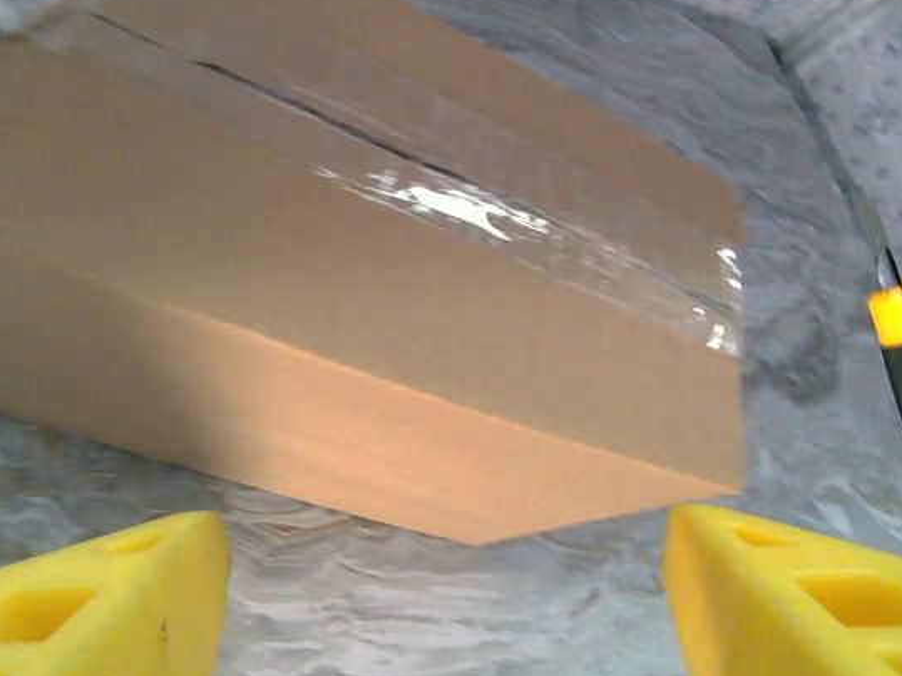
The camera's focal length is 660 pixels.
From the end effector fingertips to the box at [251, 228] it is 9.7 cm.
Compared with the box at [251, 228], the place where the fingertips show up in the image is lower.
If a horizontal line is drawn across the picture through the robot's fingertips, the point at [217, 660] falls below it.
